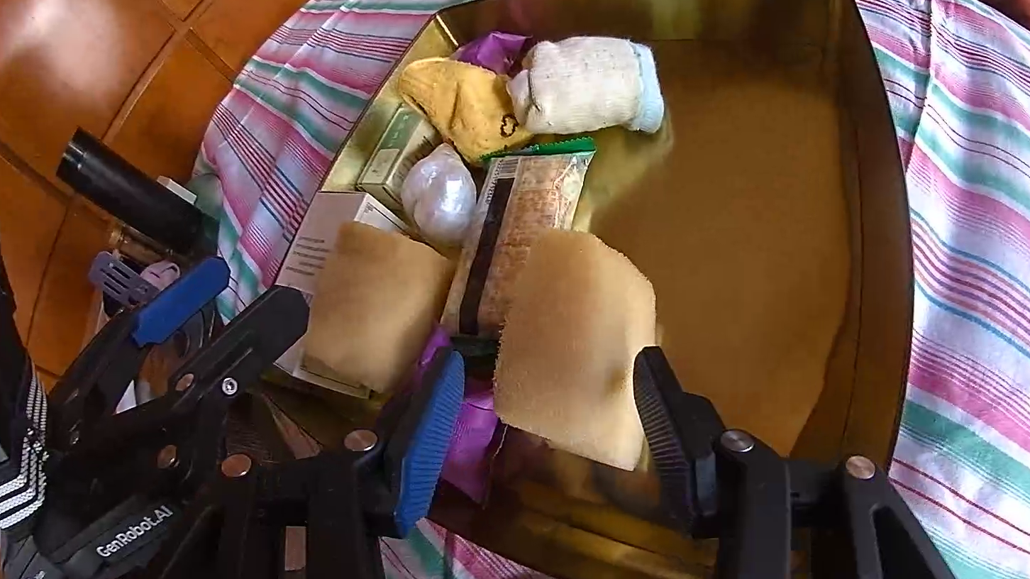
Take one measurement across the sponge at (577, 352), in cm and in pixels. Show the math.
Actual size ≈ 6.7 cm
Edges: (563, 449), (594, 235)
Size in the image = √((594 - 563)² + (449 - 235)²) = 216 px
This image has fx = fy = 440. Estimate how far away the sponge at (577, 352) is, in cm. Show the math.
Distance from the camera = focal length · actual size / size in the image = 440 · 6.7 / 216 = 13.6 cm
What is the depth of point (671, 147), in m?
0.217
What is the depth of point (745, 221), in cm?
18.6
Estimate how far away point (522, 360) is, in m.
0.130
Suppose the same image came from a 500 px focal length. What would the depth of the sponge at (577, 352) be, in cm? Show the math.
Distance from the camera = focal length · actual size / size in the image = 500 · 6.7 / 216 = 15.5 cm
